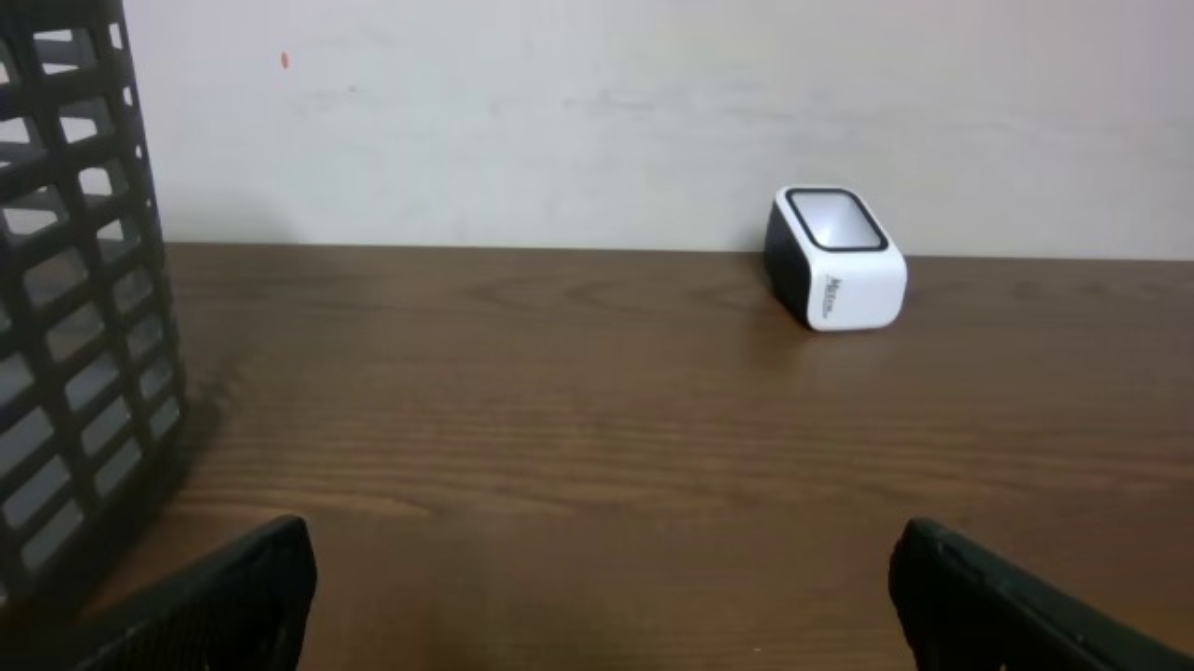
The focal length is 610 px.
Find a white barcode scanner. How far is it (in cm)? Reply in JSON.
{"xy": [831, 254], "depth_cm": 48.4}
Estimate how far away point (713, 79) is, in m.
0.56
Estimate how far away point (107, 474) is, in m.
0.26
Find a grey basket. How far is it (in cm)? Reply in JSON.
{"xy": [94, 407], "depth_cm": 24.0}
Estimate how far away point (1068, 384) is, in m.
0.46
